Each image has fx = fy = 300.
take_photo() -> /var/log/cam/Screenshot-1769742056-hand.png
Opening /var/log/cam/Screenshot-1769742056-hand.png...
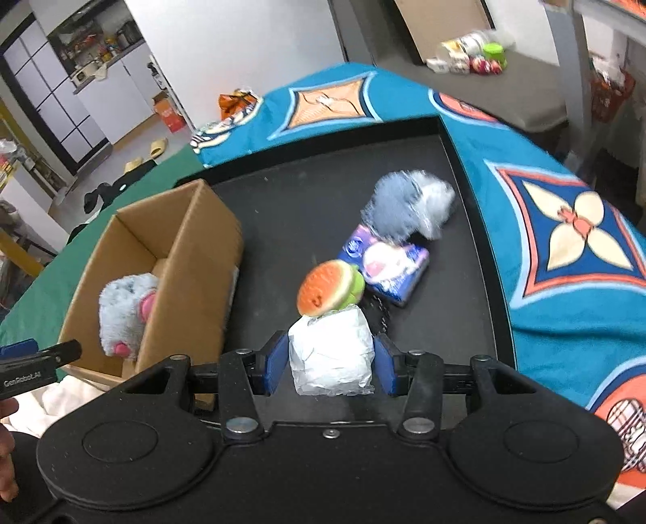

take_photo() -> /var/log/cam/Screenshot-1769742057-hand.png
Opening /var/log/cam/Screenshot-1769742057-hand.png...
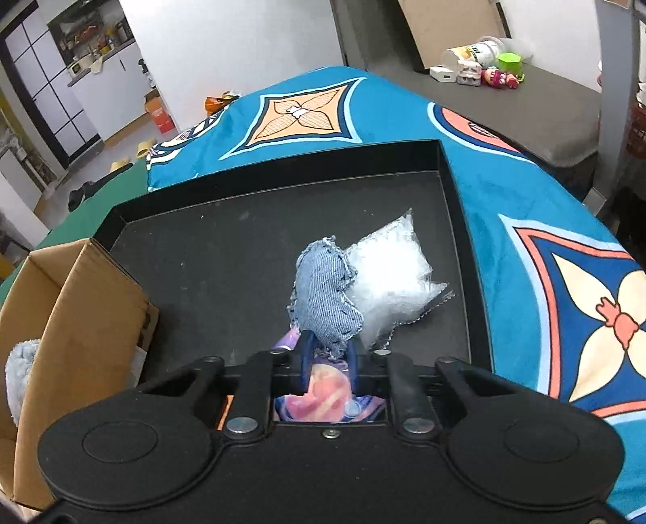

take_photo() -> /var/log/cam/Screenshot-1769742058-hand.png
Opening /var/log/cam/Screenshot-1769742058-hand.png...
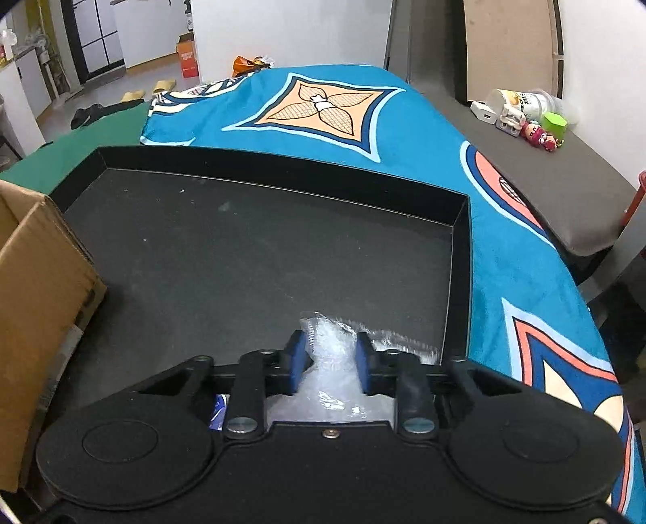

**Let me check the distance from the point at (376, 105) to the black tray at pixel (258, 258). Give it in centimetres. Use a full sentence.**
The black tray at pixel (258, 258) lies at a distance from the point at (376, 105) of about 26.5 cm.

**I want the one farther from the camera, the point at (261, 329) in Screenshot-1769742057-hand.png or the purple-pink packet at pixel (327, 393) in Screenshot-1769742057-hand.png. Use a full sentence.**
As for the point at (261, 329) in Screenshot-1769742057-hand.png and the purple-pink packet at pixel (327, 393) in Screenshot-1769742057-hand.png, the farther away is the point at (261, 329) in Screenshot-1769742057-hand.png.

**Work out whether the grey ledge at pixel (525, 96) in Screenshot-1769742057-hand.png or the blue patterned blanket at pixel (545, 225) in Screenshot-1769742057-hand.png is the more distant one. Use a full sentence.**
Between the grey ledge at pixel (525, 96) in Screenshot-1769742057-hand.png and the blue patterned blanket at pixel (545, 225) in Screenshot-1769742057-hand.png, the greater distance from the camera belongs to the grey ledge.

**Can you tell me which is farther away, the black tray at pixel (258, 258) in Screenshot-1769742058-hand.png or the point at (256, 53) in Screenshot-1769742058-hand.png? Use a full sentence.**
Of the two, the black tray at pixel (258, 258) in Screenshot-1769742058-hand.png and the point at (256, 53) in Screenshot-1769742058-hand.png, the farther is the point at (256, 53) in Screenshot-1769742058-hand.png.

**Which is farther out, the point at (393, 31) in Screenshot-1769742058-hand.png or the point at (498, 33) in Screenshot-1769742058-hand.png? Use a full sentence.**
Of the point at (393, 31) in Screenshot-1769742058-hand.png and the point at (498, 33) in Screenshot-1769742058-hand.png, the one sitting further away is the point at (393, 31) in Screenshot-1769742058-hand.png.

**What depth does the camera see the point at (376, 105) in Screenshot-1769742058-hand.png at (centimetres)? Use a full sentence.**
From where the picture was taken, the point at (376, 105) in Screenshot-1769742058-hand.png is about 34.4 cm away.

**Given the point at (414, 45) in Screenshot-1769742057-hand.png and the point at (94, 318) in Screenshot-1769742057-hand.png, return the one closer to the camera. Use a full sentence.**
Of the point at (414, 45) in Screenshot-1769742057-hand.png and the point at (94, 318) in Screenshot-1769742057-hand.png, the shallower in depth is the point at (94, 318) in Screenshot-1769742057-hand.png.

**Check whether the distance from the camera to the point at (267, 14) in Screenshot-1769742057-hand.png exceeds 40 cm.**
Yes.

